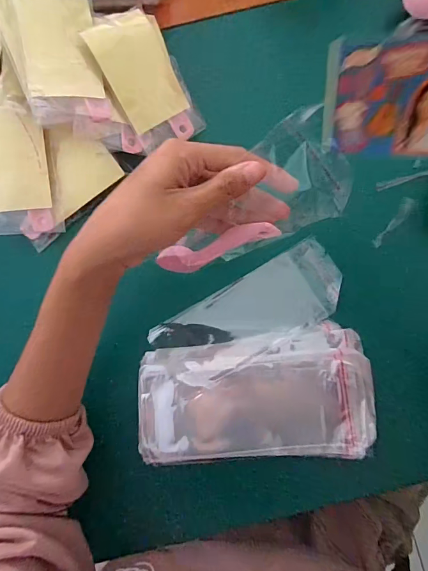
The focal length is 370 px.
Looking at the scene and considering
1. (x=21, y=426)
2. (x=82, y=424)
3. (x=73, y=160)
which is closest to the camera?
(x=21, y=426)

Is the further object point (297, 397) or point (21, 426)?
point (297, 397)

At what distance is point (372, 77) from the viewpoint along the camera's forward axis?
0.18m

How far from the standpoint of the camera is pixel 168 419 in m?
0.32

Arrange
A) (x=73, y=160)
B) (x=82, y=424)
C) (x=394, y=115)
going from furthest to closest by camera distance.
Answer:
1. (x=73, y=160)
2. (x=82, y=424)
3. (x=394, y=115)

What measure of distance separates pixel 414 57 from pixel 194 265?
7.43 inches

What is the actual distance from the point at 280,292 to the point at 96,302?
17.5cm

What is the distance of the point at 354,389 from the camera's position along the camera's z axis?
0.31 metres

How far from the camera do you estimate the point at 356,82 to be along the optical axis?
0.18 m

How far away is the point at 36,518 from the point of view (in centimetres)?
25.6

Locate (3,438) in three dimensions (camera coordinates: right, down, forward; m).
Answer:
(-0.141, 0.102, 0.246)

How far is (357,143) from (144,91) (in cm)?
21.3

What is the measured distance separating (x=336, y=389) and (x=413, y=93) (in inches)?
8.90

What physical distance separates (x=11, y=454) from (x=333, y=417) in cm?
24.4

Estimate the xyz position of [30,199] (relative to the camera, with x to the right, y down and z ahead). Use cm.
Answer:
(-16.8, -7.9, 33.0)

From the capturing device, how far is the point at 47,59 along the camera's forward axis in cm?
29.4

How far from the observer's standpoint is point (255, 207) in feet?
0.83

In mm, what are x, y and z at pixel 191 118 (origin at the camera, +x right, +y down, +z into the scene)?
(-21, -162, 351)

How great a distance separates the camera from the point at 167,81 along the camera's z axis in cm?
33.6

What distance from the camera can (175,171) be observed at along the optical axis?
0.21 metres

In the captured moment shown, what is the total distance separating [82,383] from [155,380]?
0.07 meters

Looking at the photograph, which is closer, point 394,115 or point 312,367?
point 394,115

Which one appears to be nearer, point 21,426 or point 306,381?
point 21,426
